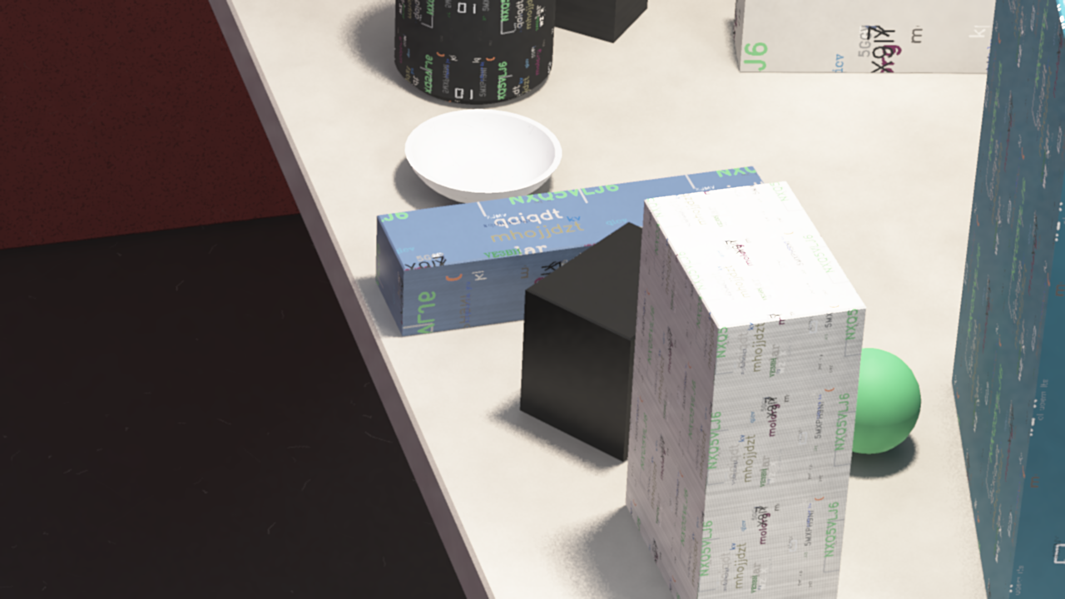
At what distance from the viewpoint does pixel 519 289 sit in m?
1.962

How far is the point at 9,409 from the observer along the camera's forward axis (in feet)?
11.284

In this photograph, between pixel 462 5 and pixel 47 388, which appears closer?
pixel 462 5

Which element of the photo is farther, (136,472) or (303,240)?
(303,240)

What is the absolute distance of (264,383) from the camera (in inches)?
137.16

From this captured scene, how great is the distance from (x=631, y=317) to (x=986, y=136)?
0.583ft

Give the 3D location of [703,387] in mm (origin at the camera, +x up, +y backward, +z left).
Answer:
(-36, -1716, -71)

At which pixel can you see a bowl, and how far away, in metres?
(482, 155), 2.087 metres

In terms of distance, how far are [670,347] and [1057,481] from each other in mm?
174

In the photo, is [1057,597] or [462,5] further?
[462,5]

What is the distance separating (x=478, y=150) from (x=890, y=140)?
213 mm

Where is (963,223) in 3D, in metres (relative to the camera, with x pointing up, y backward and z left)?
(0.038, -2.059, -0.215)

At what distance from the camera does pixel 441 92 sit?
83.77 inches

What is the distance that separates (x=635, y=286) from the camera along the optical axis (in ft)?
6.159

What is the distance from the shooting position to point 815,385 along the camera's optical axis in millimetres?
1717

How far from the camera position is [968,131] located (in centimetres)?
213.2

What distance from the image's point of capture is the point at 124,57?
355.9cm

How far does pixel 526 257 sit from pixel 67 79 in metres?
1.659
